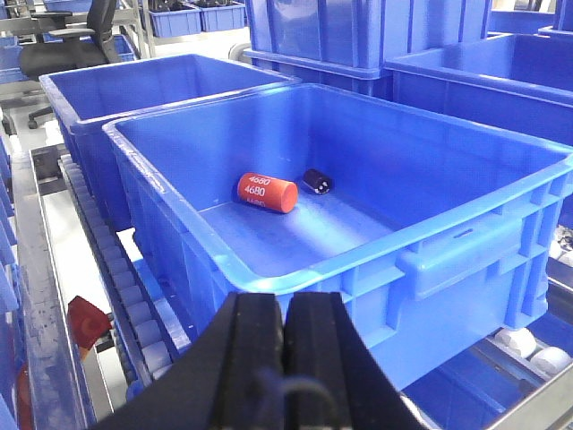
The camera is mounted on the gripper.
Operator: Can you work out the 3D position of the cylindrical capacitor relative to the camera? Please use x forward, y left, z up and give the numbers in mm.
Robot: (631, 13, 4)
